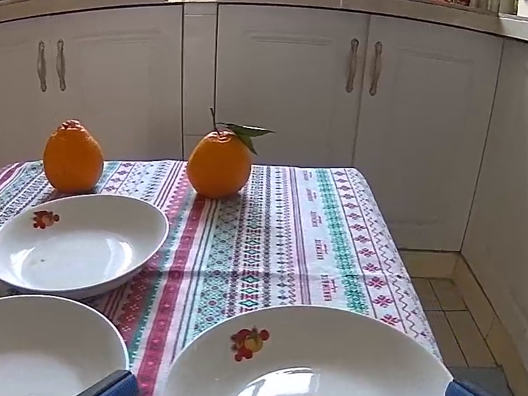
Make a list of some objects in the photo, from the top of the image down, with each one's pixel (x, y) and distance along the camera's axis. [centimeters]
- orange fruit: [73, 161], 54.0 cm
- orange fruit: [219, 166], 55.4 cm

